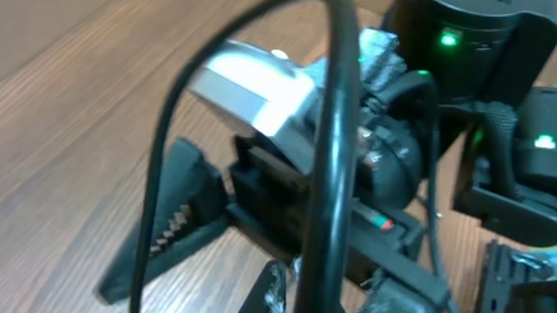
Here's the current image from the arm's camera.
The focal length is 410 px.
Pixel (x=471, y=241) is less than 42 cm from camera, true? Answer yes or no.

No.

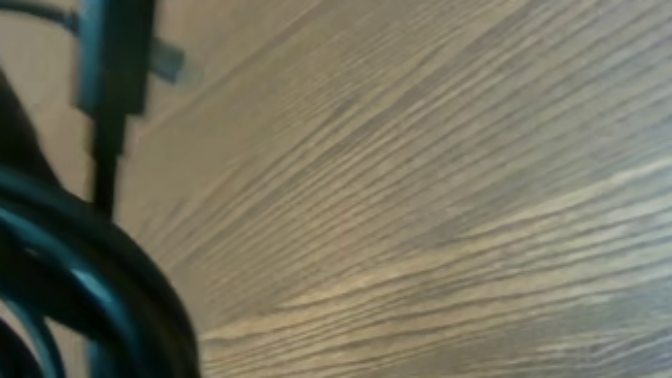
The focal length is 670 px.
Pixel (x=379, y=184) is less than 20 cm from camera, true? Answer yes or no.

No.

